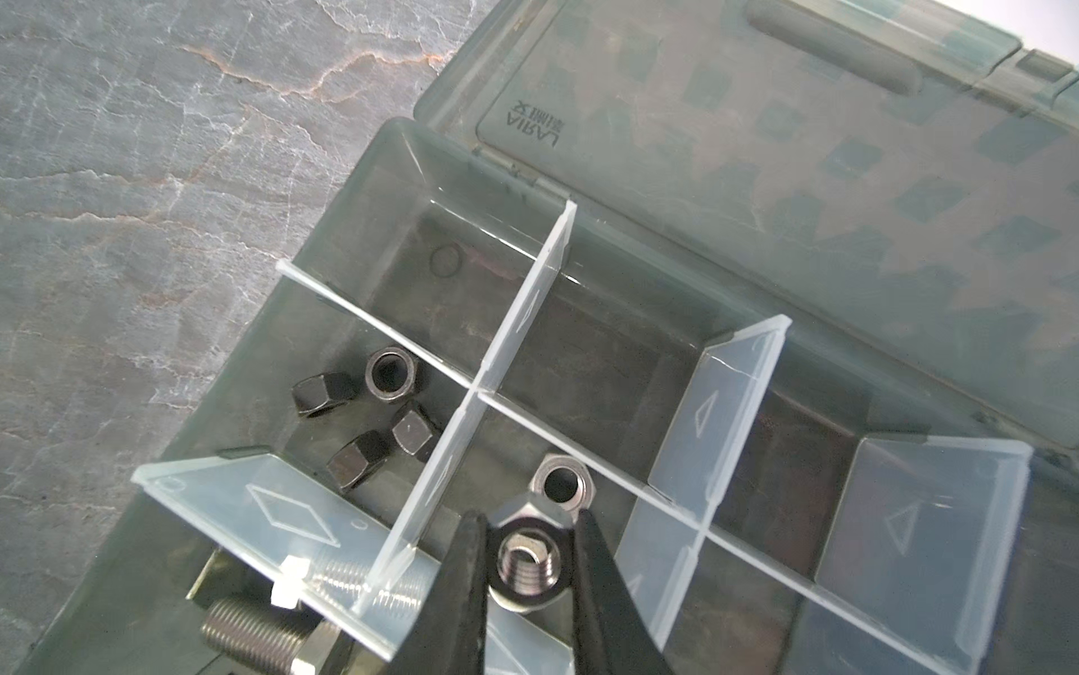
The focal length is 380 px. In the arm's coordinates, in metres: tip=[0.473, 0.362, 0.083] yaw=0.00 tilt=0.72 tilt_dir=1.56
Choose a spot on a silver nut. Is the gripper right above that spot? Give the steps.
Silver nut: pixel (529, 564)
Going straight down, the gripper lands at: (526, 539)
Error right in the picture ≈ 0.000 m
Error up in the picture ≈ -0.004 m
Picture right, in the arm's axes = (cos(yaw), sin(yaw)) = (cos(0.00), sin(0.00)) = (1.000, 0.000)
Picture up, in the arm's axes = (-sin(yaw), cos(yaw)) = (0.000, 1.000)
Move = error right * picture right + error up * picture up = 0.000 * (1.000, 0.000) + (-0.004) * (0.000, 1.000) = (0.000, -0.004) m
New position = tip + move = (0.473, 0.362) + (0.000, -0.004) = (0.473, 0.358) m
Length of the move = sqrt(0.000^2 + (-0.004)^2) = 0.004 m
Lined up (within 0.02 m)? 0.004 < 0.02, so yes
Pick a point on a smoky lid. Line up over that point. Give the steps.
Smoky lid: pixel (818, 147)
Going straight down, the gripper lands at: (526, 539)
Error right in the picture ≈ 0.145 m
Error up in the picture ≈ 0.150 m
Picture right, in the arm's axes = (cos(yaw), sin(yaw)) = (cos(0.00), sin(0.00)) = (1.000, 0.000)
Picture up, in the arm's axes = (-sin(yaw), cos(yaw)) = (0.000, 1.000)
Move = error right * picture right + error up * picture up = 0.145 * (1.000, 0.000) + 0.150 * (0.000, 1.000) = (0.145, 0.150) m
New position = tip + move = (0.473, 0.362) + (0.145, 0.150) = (0.618, 0.512) m
Length of the move = sqrt(0.145^2 + 0.150^2) = 0.209 m
Lined up already (within 0.02 m)? 0.209 >= 0.02, so no
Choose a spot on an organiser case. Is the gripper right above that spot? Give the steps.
Organiser case: pixel (374, 175)
Going straight down, the gripper lands at: (526, 539)
Error right in the picture ≈ -0.056 m
Error up in the picture ≈ 0.110 m
Picture right, in the arm's axes = (cos(yaw), sin(yaw)) = (cos(0.00), sin(0.00)) = (1.000, 0.000)
Picture up, in the arm's axes = (-sin(yaw), cos(yaw)) = (0.000, 1.000)
Move = error right * picture right + error up * picture up = -0.056 * (1.000, 0.000) + 0.110 * (0.000, 1.000) = (-0.056, 0.110) m
New position = tip + move = (0.473, 0.362) + (-0.056, 0.110) = (0.417, 0.472) m
Length of the move = sqrt((-0.056)^2 + 0.110^2) = 0.123 m
Lined up (within 0.02 m)? 0.123 >= 0.02, so no
